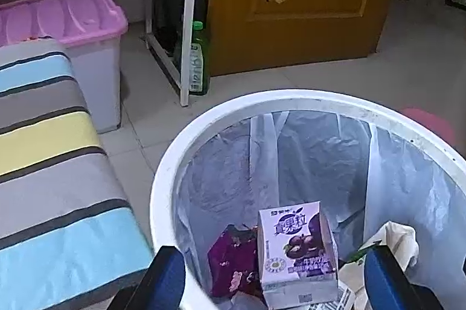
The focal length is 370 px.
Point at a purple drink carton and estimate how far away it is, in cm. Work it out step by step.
Position in the image: (296, 246)
Edges: (258, 261), (334, 249)
Size in the image = √((334 - 258)² + (261 - 249)²) = 77 px
Physical size ≈ 5.3 cm
Depth = focal length · physical size / size in the image = 370 · 5.3 / 77 = 25.5 cm
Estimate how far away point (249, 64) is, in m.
1.311
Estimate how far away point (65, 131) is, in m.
0.238
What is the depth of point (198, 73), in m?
1.102
